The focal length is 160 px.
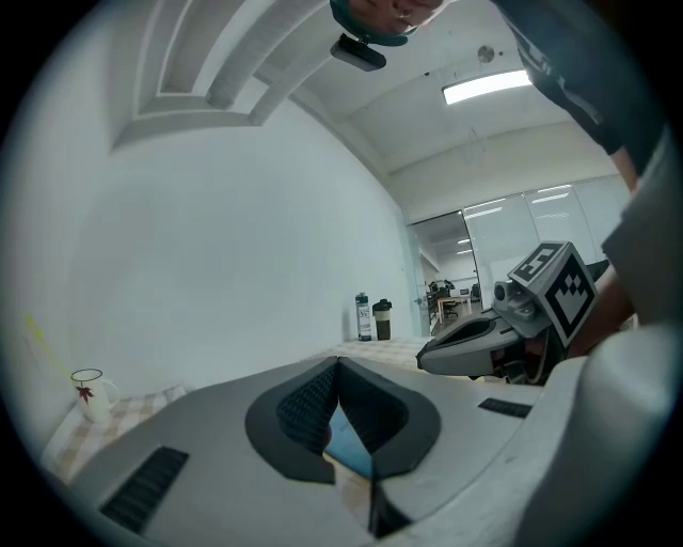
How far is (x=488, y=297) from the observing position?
2.13 meters

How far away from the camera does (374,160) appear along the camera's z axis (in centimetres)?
241.6

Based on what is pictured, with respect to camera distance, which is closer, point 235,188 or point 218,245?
point 218,245

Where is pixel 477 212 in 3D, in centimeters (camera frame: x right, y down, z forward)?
(237.5, -104.4, 222.2)

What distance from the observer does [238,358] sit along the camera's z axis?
1.368 ft

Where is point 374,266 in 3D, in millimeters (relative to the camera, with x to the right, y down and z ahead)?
(259, -41, 1271)

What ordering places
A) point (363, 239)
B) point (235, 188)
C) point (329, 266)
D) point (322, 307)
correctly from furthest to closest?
point (363, 239) → point (329, 266) → point (322, 307) → point (235, 188)

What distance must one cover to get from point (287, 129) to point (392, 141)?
2335 millimetres

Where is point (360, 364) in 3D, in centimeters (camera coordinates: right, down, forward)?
(1.1, 5.5, 8.6)

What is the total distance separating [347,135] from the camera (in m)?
1.82

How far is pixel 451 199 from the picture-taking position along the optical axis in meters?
2.33

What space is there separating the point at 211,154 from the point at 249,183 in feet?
0.63

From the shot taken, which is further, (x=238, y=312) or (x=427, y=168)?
(x=427, y=168)

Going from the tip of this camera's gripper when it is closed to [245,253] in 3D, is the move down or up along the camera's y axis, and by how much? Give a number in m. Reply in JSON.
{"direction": "up", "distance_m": 0.116}

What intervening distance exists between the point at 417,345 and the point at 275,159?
110.0cm

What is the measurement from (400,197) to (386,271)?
81.32 inches

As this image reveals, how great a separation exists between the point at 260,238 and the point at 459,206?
119.76 inches

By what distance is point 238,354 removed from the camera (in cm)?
42.2

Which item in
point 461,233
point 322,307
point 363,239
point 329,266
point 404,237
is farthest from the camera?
point 461,233

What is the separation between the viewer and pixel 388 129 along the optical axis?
6.615ft

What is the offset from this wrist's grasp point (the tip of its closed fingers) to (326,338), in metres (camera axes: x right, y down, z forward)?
(-0.082, 0.261, 0.613)

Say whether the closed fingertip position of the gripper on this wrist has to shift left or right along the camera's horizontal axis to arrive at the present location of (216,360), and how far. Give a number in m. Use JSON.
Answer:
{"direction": "left", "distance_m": 0.377}

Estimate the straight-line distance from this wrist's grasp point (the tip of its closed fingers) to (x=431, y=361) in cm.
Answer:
11.1

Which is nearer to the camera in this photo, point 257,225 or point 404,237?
point 257,225

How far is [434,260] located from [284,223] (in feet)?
13.15

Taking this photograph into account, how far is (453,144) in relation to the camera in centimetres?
209.3

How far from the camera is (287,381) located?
0.223ft
